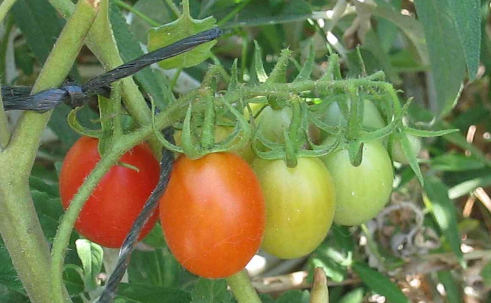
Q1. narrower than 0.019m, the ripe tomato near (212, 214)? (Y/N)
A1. N

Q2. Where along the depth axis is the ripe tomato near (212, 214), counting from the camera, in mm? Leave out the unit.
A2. 310

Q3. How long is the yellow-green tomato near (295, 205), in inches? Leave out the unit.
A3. 1.3

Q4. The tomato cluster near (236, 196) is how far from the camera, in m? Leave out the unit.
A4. 0.310

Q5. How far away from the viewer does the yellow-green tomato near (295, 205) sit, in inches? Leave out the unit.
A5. 13.0

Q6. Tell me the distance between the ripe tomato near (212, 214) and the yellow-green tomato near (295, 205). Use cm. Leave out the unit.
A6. 3.3

